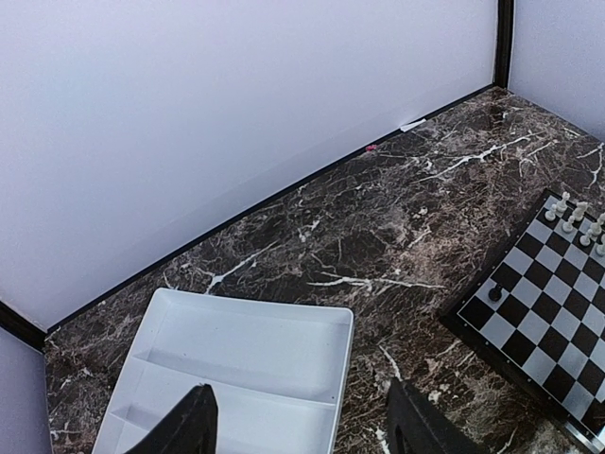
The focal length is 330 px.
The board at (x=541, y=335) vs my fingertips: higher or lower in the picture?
Higher.

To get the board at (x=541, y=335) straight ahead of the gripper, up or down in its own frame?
Down.

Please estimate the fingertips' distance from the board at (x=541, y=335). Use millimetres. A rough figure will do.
321 millimeters.

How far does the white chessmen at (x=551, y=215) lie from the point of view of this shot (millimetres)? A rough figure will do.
352 millimeters.

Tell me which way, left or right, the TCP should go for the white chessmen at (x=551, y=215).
Right.

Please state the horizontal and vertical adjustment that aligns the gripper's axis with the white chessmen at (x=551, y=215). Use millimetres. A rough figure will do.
Right 352 millimeters, down 39 millimeters.

